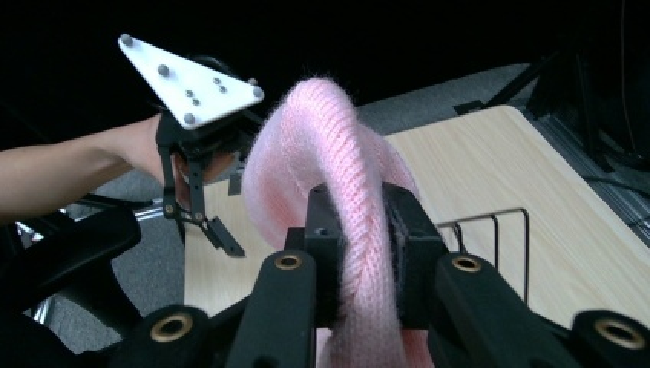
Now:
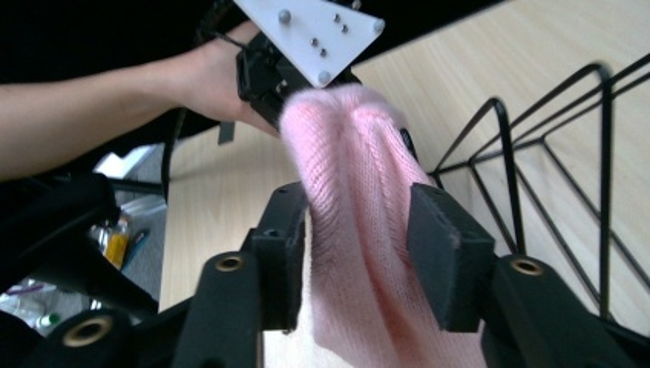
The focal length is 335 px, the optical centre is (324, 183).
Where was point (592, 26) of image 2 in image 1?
[487, 151]
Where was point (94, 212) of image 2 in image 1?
[127, 241]
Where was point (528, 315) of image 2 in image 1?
on the gripper
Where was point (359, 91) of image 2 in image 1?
moved
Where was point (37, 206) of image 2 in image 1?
[73, 232]
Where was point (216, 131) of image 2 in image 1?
[226, 182]
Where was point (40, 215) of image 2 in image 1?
[78, 240]
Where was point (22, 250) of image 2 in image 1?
[64, 268]
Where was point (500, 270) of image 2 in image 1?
on the gripper
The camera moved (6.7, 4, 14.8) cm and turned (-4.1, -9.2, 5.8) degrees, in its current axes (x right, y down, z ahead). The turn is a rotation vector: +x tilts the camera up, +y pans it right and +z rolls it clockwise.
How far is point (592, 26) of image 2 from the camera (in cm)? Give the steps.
In image 1: (487, 151)
Lens distortion: small
Without the rotation = (487, 151) rotated by (4.1, 9.2, -5.8) degrees = (556, 101)
Parallax in y = 101 - 26 = 75 px
Pixels from centre = 101 - 183 = -82 px
Depth = (focal length * move down - pixels from centre * move ahead) / parallax = (335 * 4 - (-82) * 14.8) / 75 = (1340 - (-1213.6)) / 75 = 2553.6 / 75 = 34.0 cm
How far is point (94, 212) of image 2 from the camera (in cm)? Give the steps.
In image 1: (127, 241)
Lens distortion: small
Without the rotation = (127, 241) rotated by (4.1, 9.2, -5.8) degrees = (200, 229)
Parallax in x = 200 - 94 = 106 px
Pixels from centre = 200 - 324 = -124 px
Depth = (focal length * move right - pixels from centre * move ahead) / parallax = (335 * 6.7 - (-124) * 14.8) / 106 = (2244.5 - (-1835.2)) / 106 = 4079.7 / 106 = 38.5 cm
